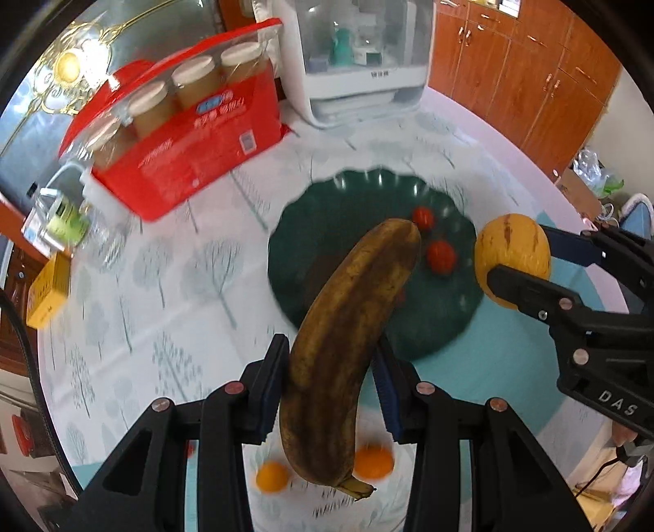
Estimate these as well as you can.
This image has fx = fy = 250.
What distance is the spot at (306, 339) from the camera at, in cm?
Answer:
Around 9.9 centimeters.
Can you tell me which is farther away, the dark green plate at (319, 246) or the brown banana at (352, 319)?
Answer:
The more distant is the dark green plate.
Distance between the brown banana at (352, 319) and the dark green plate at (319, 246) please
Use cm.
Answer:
The distance is about 19.8 centimeters.
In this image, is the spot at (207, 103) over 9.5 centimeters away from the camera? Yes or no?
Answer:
Yes.
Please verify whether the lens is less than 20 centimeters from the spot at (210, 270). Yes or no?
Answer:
No.
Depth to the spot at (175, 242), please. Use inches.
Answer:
Depth: 12.6 inches.
